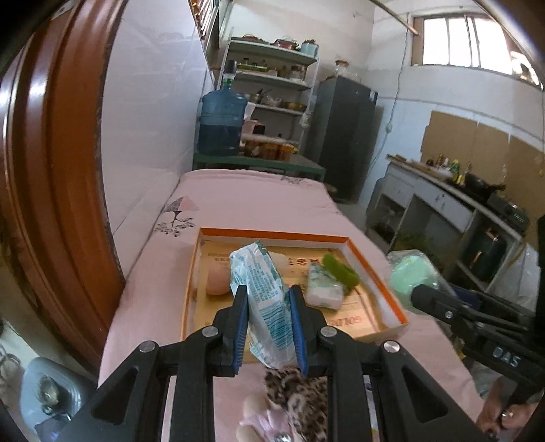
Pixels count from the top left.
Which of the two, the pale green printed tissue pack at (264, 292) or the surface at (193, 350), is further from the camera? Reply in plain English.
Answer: The pale green printed tissue pack at (264, 292), I'd say.
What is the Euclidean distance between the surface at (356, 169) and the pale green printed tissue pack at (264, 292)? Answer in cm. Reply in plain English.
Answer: Approximately 256.8 cm.
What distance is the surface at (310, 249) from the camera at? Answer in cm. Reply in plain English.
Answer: Somewhere near 41.0 cm.
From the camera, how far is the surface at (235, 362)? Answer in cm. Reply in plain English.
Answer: It's roughly 6.7 cm from the lens.
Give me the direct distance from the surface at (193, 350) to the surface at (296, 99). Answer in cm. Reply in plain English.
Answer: About 267.9 cm, straight-line.
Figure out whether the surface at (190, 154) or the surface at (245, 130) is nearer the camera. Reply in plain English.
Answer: The surface at (190, 154), it seems.
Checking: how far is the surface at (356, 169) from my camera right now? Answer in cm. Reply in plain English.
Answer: About 229.1 cm from the camera.
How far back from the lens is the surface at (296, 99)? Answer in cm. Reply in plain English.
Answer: 210.0 cm, roughly.
